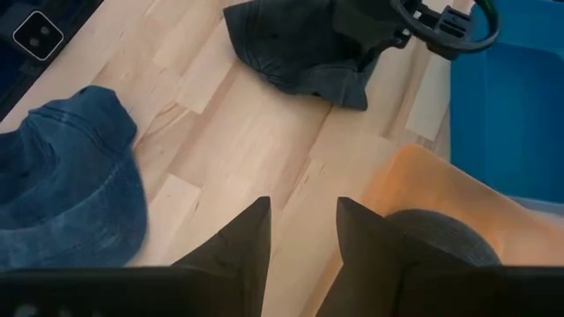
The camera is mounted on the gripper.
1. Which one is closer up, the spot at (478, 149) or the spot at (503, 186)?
The spot at (478, 149)
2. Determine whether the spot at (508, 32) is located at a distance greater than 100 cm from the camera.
No
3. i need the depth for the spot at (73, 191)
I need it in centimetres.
Approximately 26.6 cm
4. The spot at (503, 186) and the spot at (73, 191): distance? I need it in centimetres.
Approximately 48.0 cm
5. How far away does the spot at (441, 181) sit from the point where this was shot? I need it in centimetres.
Approximately 30.2 cm
